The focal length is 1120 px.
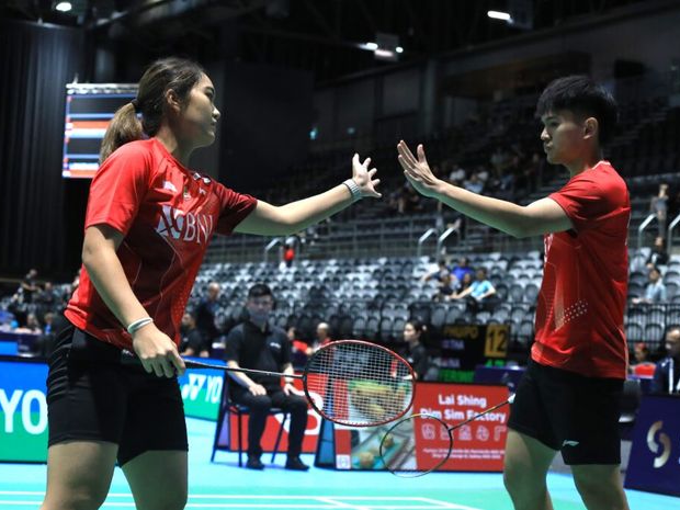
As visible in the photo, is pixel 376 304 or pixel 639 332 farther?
pixel 376 304

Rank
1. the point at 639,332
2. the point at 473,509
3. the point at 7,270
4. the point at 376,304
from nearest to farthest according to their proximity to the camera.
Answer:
1. the point at 473,509
2. the point at 639,332
3. the point at 376,304
4. the point at 7,270

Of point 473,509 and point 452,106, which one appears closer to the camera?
point 473,509

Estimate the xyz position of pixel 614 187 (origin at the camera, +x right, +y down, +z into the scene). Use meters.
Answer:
(0.84, -0.21, 3.44)

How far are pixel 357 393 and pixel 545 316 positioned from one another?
28.6 inches

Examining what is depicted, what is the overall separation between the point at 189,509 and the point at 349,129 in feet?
96.1

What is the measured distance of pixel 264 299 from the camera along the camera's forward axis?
9383mm

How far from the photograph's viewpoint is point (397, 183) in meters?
26.8

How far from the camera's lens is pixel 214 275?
25.5 meters

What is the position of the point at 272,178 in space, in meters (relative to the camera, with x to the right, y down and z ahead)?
(-1.86, -2.12, 30.92)

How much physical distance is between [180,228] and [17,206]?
89.0ft

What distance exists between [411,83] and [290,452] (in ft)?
82.3

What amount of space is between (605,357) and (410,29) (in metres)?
29.5

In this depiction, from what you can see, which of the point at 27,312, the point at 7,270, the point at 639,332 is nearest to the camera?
the point at 639,332

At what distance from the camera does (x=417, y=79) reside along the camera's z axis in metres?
32.8

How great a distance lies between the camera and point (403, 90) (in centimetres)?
3353

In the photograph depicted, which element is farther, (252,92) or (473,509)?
(252,92)

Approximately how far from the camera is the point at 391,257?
876 inches

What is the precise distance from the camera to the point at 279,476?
338 inches

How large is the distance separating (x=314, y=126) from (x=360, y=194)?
111 ft

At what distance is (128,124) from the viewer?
3.14 meters

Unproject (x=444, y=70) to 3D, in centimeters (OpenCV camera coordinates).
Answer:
(298, -524, 3184)

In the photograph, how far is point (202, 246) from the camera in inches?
120
